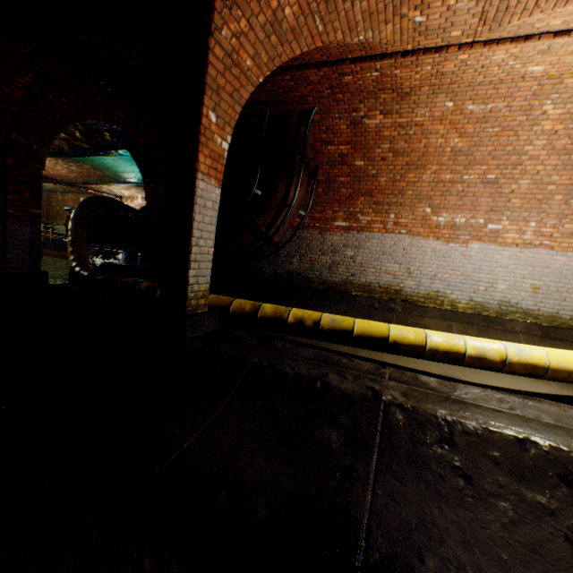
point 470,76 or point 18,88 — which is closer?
point 470,76

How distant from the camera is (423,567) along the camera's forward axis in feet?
4.61

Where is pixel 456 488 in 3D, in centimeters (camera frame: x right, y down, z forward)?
(107, 128, 181)

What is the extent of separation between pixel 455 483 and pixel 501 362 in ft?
8.40

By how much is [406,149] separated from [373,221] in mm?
1726

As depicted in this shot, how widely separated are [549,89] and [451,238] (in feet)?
9.54

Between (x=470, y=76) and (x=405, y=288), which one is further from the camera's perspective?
(x=405, y=288)

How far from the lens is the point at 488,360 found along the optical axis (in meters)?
3.75

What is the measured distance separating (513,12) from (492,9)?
0.24 m

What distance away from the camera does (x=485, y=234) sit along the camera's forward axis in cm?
638

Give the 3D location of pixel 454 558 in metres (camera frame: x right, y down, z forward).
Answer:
(0.86, 1.39, 1.46)

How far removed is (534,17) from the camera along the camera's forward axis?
3.42m

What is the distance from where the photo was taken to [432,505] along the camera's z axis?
1.72 m

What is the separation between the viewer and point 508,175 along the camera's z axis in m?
5.93

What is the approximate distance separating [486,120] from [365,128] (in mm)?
2245

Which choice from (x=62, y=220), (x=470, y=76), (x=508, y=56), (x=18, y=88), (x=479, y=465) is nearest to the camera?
(x=479, y=465)

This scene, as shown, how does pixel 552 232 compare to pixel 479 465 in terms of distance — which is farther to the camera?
pixel 552 232

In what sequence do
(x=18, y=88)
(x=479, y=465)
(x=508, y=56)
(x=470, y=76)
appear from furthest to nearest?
(x=18, y=88)
(x=470, y=76)
(x=508, y=56)
(x=479, y=465)

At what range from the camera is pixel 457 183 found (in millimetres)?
6348

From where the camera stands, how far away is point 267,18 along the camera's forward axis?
3070 millimetres

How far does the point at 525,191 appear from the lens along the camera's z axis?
19.5ft

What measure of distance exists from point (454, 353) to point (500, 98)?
4.63m

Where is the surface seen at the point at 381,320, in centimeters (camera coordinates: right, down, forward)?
(227, 80, 681)
